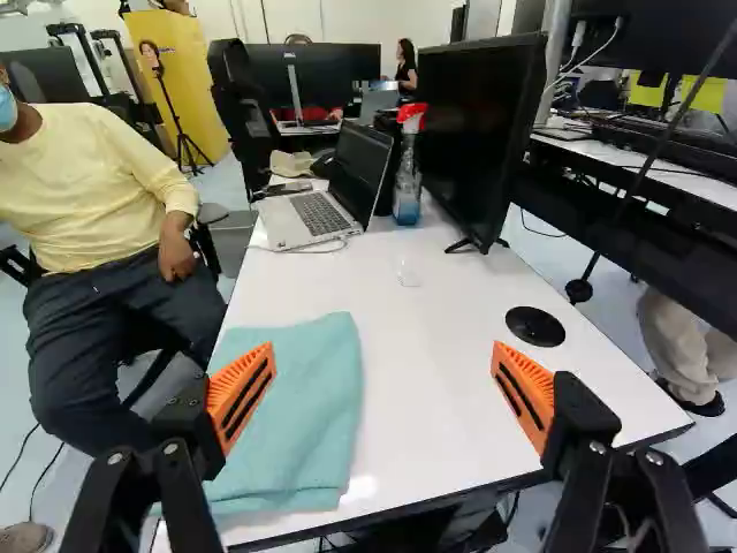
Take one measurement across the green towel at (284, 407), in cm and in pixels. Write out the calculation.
Actual size ≈ 23.4 cm
Edge pixels: (281, 512), (288, 326)
Apparent size = √((288 − 281)² + (512 − 326)²) = 186 px
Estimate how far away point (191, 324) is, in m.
0.749
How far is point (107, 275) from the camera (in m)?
0.781
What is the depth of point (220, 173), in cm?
364.4
